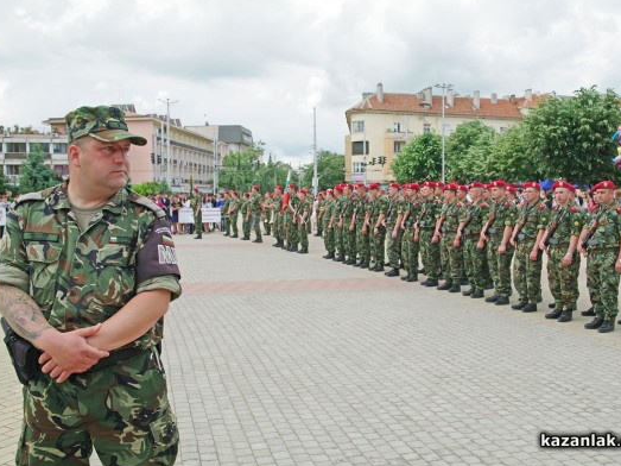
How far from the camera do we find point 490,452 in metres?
4.21

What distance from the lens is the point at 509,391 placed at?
556 centimetres

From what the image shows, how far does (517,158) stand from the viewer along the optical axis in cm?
4546

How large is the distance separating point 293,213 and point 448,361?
46.1 feet

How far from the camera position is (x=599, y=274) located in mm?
8326

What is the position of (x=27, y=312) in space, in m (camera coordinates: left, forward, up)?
(1.08, 2.45, -0.30)

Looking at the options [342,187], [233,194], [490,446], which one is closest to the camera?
[490,446]

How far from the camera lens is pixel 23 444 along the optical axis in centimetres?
259

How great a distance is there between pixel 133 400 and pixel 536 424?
10.9 feet

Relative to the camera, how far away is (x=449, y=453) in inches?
166

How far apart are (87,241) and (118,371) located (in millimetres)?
525

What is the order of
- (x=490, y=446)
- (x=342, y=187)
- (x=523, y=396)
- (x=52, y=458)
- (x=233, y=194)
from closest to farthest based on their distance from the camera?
(x=52, y=458)
(x=490, y=446)
(x=523, y=396)
(x=342, y=187)
(x=233, y=194)

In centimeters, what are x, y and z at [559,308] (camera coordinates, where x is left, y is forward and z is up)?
(-359, 910, -109)

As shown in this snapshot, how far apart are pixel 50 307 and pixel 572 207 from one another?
810 centimetres

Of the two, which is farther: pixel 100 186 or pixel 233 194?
pixel 233 194

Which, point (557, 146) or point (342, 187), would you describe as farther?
point (557, 146)

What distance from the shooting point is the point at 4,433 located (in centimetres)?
472

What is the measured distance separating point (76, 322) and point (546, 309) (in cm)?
870

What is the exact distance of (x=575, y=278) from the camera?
29.0ft

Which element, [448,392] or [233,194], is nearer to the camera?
[448,392]

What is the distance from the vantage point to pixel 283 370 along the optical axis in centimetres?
639

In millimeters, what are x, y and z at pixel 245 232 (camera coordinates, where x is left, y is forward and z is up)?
(2614, 25556, 24)

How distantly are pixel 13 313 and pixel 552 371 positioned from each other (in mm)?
5240
